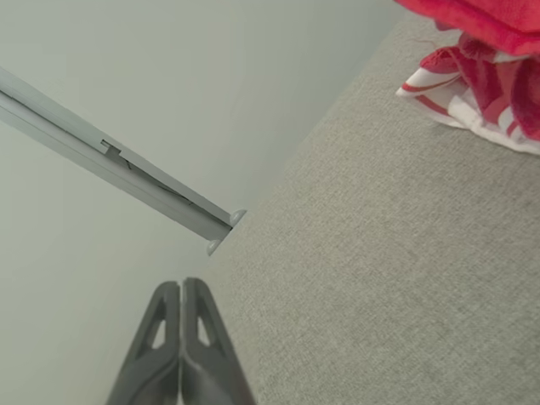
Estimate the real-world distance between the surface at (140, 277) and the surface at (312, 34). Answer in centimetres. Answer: about 49.5 cm
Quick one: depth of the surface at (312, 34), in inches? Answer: about 26.8 in
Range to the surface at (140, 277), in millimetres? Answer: about 760 mm
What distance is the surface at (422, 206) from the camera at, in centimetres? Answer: about 23.9 cm
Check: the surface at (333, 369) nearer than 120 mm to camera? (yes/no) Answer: no
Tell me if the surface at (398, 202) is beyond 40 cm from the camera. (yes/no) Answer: no
